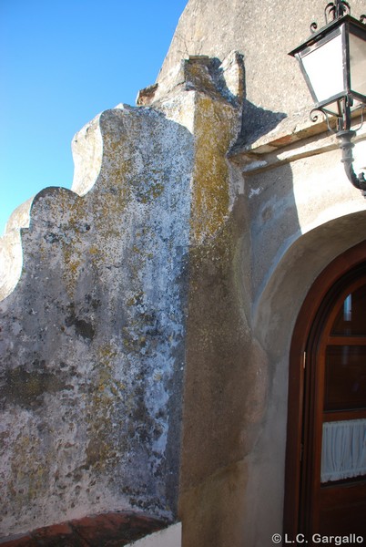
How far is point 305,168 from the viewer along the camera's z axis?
2.49 meters

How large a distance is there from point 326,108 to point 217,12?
185cm

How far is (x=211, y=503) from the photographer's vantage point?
253cm

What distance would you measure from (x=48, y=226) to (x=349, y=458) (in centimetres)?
253

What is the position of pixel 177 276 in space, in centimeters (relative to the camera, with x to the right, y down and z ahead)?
(-3, 2, 252)

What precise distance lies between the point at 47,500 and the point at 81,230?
1.44 metres

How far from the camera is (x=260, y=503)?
278 cm

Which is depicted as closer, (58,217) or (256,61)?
(58,217)

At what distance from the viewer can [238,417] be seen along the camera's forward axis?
2.66 meters

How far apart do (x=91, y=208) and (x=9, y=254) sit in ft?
1.68

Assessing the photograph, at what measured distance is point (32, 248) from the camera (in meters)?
2.24

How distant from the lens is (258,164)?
270cm

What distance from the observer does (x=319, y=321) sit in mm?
2934

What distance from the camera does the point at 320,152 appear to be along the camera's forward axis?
2.40m

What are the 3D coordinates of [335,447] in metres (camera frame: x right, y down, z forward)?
(1.05, 1.19, 2.97)

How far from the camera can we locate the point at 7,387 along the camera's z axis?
213 centimetres

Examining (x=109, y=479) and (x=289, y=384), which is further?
(x=289, y=384)

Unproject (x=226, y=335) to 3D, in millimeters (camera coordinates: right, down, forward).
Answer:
(262, 377, 2617)

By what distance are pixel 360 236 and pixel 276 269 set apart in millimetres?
524

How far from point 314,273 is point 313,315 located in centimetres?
28

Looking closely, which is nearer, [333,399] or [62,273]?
[62,273]
